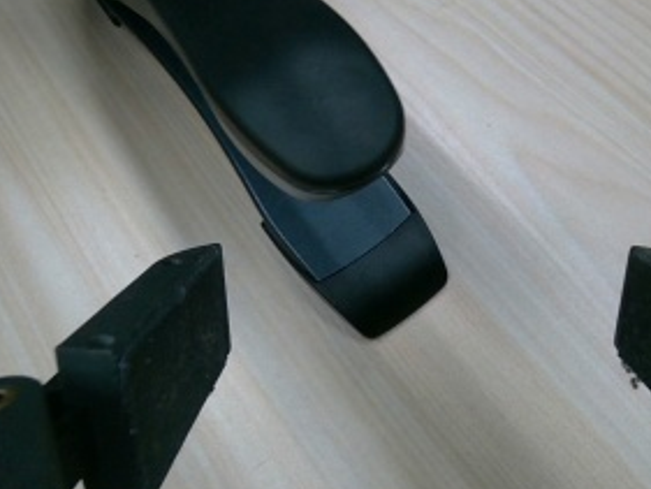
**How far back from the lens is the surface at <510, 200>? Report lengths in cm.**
19.1 centimetres

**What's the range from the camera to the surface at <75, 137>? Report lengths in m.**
0.234 metres

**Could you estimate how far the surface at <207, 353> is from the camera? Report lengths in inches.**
3.5 inches

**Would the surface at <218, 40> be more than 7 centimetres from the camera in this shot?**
Yep

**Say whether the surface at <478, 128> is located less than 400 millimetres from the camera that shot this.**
Yep

